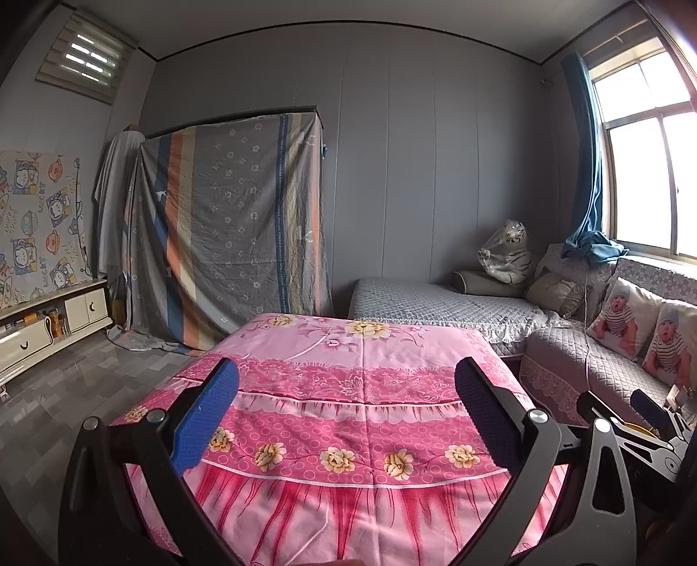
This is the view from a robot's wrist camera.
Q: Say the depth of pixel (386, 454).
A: 31 centimetres
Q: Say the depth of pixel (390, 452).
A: 31 centimetres
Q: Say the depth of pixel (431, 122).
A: 188 centimetres
